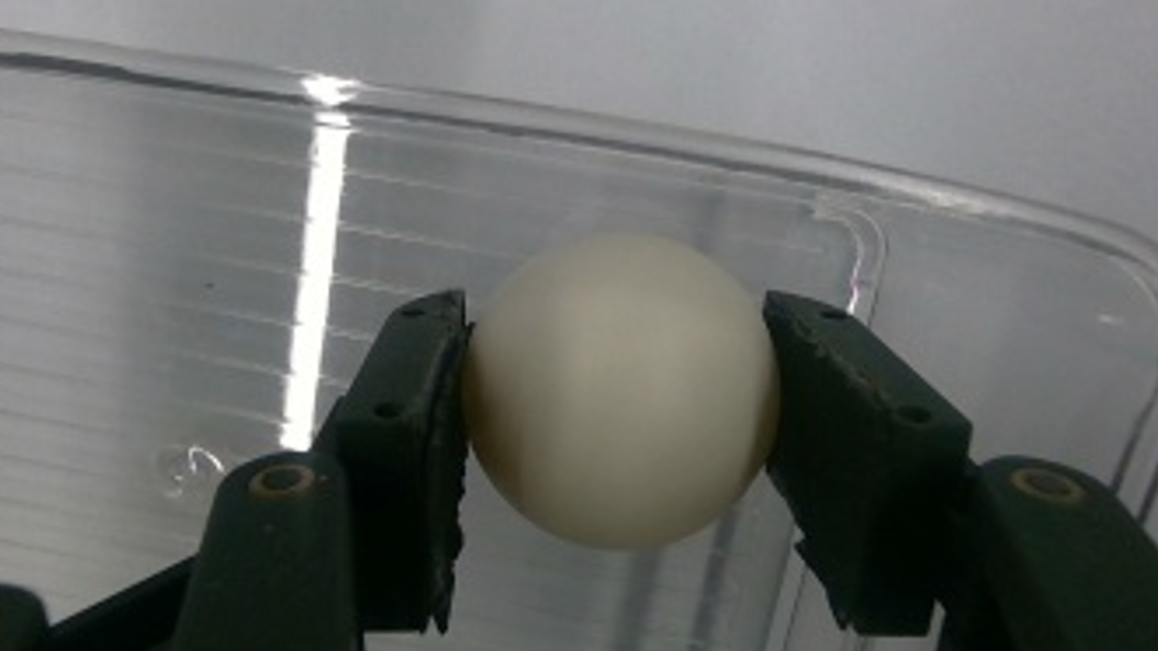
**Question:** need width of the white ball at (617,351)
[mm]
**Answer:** ~34 mm.

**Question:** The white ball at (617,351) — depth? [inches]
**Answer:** ~3.0 in.

